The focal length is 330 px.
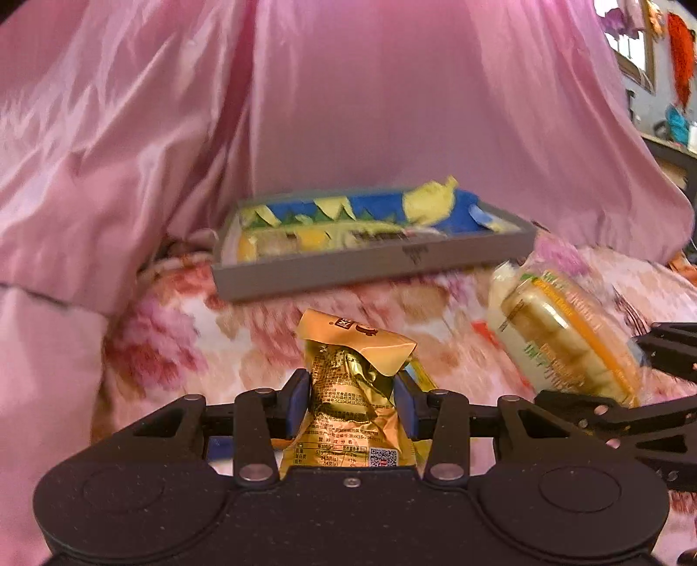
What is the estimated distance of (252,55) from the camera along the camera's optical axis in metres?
0.364

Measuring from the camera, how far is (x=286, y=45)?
1.146ft

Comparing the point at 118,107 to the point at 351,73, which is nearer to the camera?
the point at 118,107

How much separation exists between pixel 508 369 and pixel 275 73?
0.478m

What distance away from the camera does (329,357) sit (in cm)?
14.5

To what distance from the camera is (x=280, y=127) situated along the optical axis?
1.392 feet

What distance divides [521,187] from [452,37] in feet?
1.135

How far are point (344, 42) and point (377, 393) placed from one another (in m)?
0.496

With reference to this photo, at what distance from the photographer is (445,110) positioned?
0.523 meters

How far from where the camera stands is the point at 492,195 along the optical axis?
1.981 ft

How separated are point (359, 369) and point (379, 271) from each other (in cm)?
16.9

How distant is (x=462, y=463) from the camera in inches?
2.42

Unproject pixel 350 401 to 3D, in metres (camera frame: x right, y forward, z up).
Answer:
(-0.001, 0.131, -0.042)

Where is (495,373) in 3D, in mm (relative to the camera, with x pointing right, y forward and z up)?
(141, 295, -72)

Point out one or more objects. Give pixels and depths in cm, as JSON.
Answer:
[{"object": "grey tray", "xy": [375, 266], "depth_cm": 29.3}, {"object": "gold foil snack packet", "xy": [355, 383], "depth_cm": 13.6}]

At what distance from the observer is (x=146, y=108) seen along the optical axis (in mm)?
338

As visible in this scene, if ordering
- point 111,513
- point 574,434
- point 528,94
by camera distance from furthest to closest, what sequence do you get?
point 528,94
point 574,434
point 111,513
